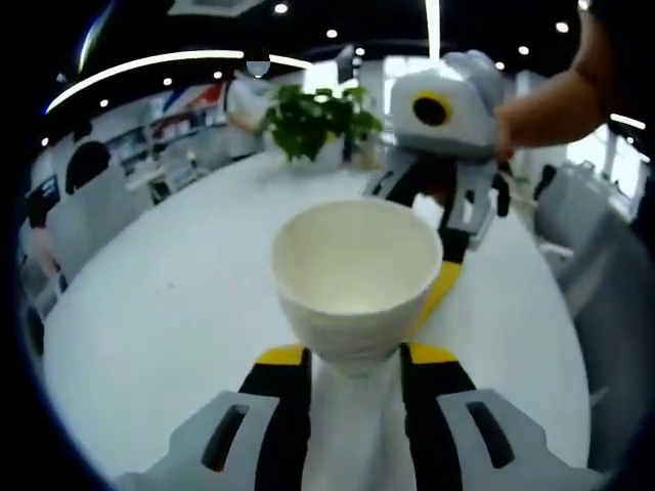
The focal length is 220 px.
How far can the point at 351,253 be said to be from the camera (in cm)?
12.5

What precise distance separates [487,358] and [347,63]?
2.190 m

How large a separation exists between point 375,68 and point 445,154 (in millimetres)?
5670

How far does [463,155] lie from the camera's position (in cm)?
13.6

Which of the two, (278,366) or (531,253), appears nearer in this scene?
(278,366)

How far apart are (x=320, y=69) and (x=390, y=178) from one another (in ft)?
19.816

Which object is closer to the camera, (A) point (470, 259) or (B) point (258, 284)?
(B) point (258, 284)

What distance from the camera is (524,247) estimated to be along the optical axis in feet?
1.011

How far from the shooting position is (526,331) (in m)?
0.179

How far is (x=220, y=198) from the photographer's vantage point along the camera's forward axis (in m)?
0.544

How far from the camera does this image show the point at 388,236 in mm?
116

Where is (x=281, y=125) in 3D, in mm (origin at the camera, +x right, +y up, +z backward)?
(-191, 359, -526)

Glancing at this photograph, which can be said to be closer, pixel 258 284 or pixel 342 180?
pixel 258 284

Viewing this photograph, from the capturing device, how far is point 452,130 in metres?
0.116

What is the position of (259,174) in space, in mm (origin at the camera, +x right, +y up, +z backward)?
(-328, 281, -716)

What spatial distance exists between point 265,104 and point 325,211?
138.2cm

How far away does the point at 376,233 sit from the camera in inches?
4.67
